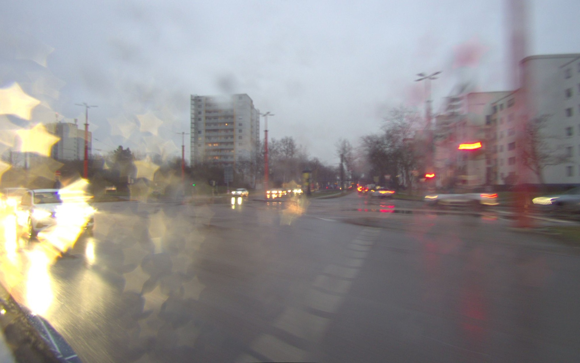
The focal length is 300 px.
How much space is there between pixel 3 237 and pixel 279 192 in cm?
6034

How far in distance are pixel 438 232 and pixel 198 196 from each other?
73802 mm

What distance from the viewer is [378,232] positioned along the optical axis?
9173 millimetres

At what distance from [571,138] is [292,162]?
161ft

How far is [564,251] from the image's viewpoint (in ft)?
20.9

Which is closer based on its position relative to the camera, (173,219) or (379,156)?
(173,219)

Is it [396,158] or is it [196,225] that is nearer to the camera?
[196,225]

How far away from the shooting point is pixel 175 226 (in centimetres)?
1196

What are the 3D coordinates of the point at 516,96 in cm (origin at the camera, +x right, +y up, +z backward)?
(710, 251, -928)

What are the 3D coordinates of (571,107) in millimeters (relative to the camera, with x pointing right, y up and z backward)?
(41434, 10290, -43722)

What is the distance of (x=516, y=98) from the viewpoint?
9.24 metres

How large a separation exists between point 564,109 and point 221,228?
185 ft

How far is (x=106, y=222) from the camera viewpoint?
44.8 ft

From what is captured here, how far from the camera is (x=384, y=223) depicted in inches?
454

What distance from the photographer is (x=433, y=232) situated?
30.0 ft

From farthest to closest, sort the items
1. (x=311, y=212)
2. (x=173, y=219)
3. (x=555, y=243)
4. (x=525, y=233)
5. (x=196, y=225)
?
1. (x=311, y=212)
2. (x=173, y=219)
3. (x=196, y=225)
4. (x=525, y=233)
5. (x=555, y=243)

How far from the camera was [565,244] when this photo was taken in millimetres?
6878

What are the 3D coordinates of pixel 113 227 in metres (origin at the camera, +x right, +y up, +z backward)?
(-6.61, -1.76, -11.56)

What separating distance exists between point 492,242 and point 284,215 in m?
9.99

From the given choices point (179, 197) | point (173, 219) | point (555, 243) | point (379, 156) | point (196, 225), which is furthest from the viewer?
point (179, 197)

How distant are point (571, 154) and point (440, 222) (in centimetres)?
4788

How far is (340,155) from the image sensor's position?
227ft
